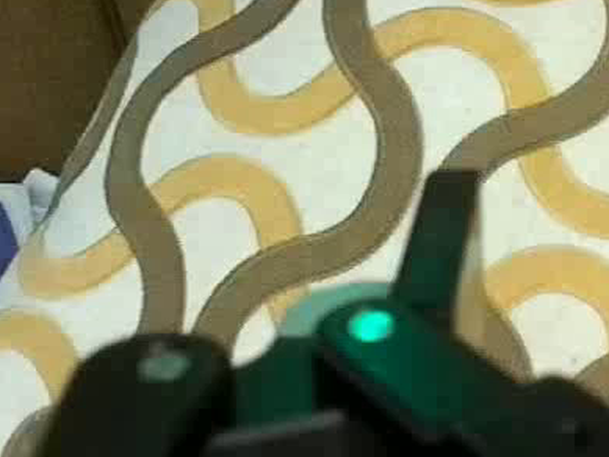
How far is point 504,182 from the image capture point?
0.516 meters

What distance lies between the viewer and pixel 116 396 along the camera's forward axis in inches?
4.39

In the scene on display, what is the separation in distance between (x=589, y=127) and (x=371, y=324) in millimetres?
423

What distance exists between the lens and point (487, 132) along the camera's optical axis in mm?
524

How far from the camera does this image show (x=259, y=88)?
0.563 metres

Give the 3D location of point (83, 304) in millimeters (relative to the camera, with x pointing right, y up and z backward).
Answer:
(-98, -33, -577)

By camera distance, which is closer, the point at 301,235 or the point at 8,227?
the point at 301,235

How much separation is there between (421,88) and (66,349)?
0.666 feet

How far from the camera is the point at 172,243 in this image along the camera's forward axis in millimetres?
562

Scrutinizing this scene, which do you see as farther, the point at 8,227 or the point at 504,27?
the point at 8,227

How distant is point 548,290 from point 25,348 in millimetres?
247

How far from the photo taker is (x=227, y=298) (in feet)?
1.795

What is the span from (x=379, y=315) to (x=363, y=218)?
1.350 ft

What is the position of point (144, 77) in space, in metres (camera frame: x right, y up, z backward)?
(-0.077, 0.076, -0.600)

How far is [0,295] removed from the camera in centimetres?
61.1

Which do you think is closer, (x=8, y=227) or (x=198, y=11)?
(x=198, y=11)

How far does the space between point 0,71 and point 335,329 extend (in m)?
0.808

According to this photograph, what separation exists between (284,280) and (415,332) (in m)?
0.421

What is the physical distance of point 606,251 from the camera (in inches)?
20.00

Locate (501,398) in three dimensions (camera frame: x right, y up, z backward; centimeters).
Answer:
(1.7, -1.4, -9.8)

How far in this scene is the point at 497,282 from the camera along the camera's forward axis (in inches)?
20.02
